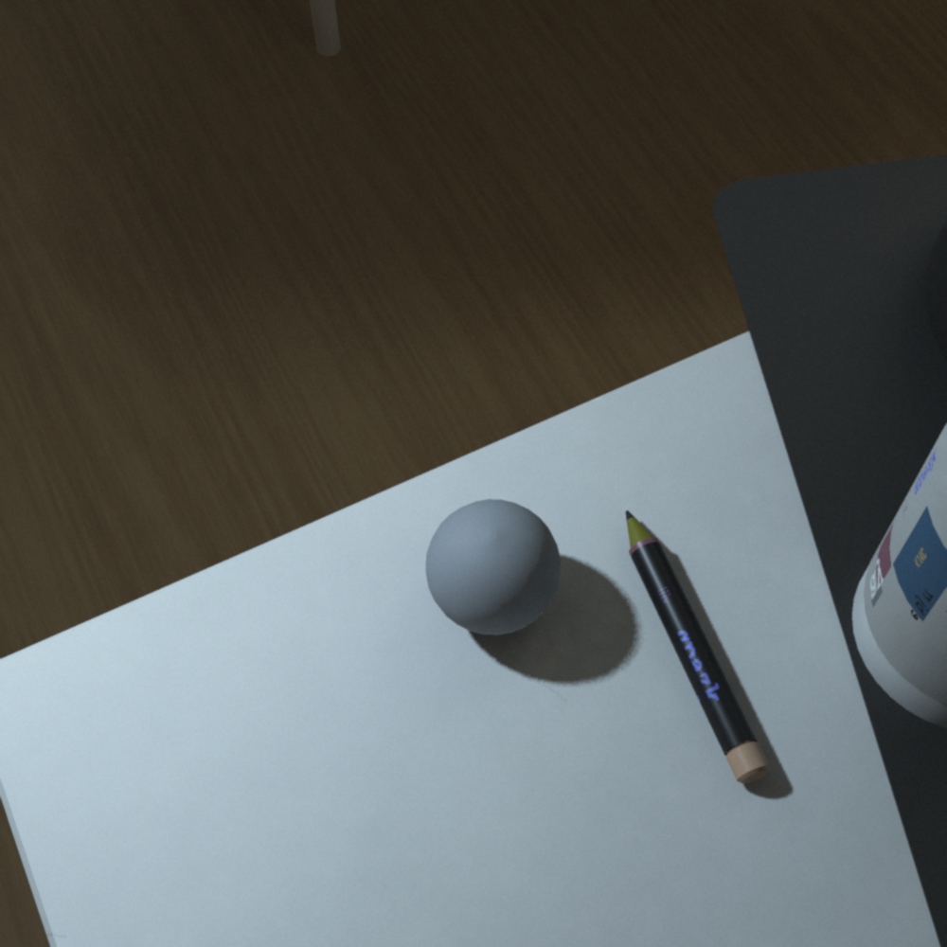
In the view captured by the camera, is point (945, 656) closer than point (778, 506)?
Yes

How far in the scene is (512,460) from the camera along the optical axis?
0.44 m

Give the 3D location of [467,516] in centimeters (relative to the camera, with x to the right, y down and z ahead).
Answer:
(-0.2, 1.2, 38.8)

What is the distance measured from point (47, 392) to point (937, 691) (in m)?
1.13

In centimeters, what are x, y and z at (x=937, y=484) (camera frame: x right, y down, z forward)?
(11.3, 0.3, 33.1)

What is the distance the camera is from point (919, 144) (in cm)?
150.4

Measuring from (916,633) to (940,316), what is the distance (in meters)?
0.13

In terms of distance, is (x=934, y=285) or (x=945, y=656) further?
(x=934, y=285)

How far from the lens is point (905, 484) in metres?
0.43

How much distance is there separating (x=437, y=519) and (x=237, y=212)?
1106mm

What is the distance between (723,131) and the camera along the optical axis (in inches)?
59.74

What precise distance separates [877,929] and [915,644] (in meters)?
0.08

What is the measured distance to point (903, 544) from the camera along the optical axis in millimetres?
357

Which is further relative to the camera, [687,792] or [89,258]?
[89,258]

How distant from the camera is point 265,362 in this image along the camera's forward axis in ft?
4.49

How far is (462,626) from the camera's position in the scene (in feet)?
1.29

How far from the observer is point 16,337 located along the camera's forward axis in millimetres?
1387
